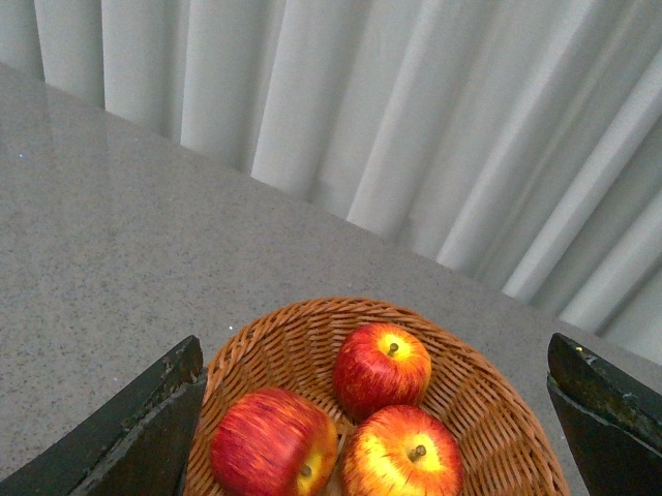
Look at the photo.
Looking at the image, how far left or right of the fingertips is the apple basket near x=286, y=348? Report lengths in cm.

Around 4.4cm left.

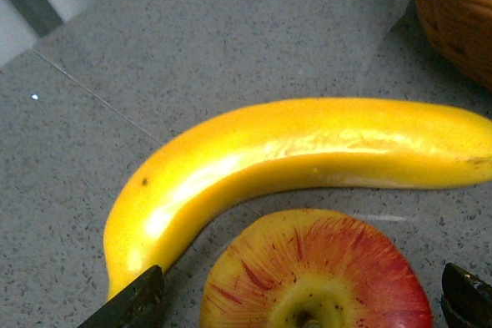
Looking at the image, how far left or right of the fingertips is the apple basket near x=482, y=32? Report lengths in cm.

Around 8.4cm right.

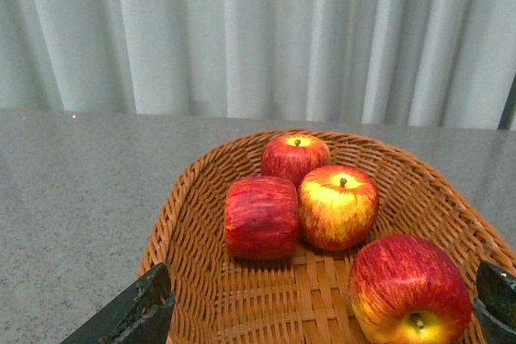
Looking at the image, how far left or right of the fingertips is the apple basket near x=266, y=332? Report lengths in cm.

Around 2.0cm left.

